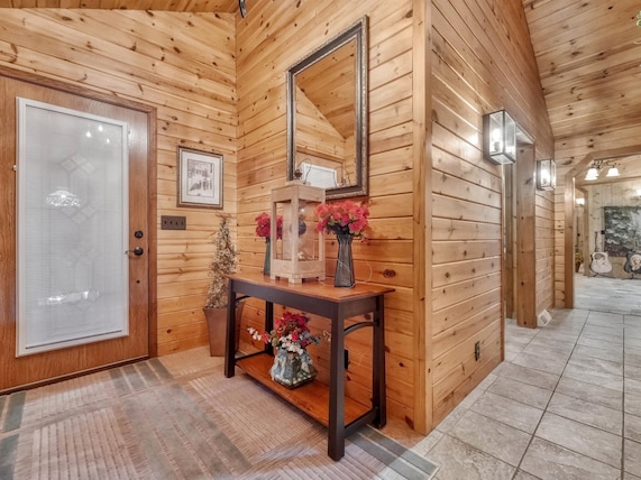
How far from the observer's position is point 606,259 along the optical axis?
317 inches

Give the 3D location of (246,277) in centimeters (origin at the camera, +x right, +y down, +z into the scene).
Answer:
(-51, 26, 210)

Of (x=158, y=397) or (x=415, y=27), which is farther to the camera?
(x=158, y=397)

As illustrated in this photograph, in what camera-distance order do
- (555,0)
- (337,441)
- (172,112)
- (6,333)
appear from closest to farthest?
(337,441)
(6,333)
(172,112)
(555,0)

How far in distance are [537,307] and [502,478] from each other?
2936mm

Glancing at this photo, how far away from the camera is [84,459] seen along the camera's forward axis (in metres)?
1.41

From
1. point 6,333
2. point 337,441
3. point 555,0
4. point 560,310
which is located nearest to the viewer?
point 337,441

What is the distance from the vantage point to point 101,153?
7.56ft

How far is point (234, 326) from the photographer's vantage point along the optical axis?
7.29 ft

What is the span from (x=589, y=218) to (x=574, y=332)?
23.9 ft

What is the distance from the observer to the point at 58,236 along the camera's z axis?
213 centimetres

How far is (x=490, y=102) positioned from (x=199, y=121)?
98.5 inches

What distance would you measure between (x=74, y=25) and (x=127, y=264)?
1.82 meters

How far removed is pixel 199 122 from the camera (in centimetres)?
287

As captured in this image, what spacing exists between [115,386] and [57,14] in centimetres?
268

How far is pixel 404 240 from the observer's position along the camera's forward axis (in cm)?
168

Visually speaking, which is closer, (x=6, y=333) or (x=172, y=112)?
(x=6, y=333)

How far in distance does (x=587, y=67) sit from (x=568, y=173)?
55.8 inches

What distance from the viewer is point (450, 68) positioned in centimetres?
189

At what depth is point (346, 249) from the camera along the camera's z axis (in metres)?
1.70

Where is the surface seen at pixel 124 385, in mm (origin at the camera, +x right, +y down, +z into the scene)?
(-1371, 1012, 2111)

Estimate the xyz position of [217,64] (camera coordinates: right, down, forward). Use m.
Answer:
(-1.02, -1.73, 3.01)

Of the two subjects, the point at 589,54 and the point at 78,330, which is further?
the point at 589,54
